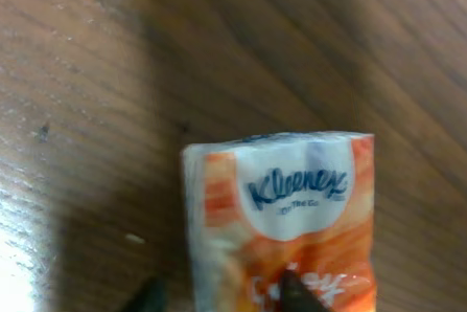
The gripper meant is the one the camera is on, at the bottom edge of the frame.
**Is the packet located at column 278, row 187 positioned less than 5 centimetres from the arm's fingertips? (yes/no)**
Yes.

